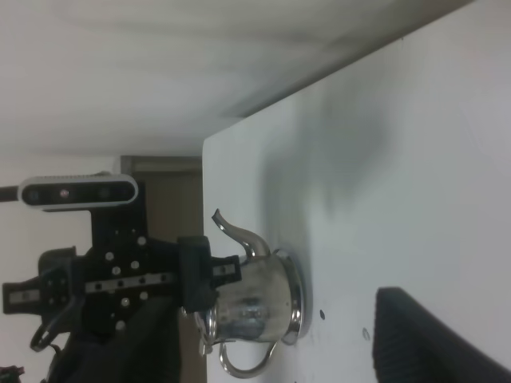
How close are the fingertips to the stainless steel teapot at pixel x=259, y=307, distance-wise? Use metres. around 0.310 metres
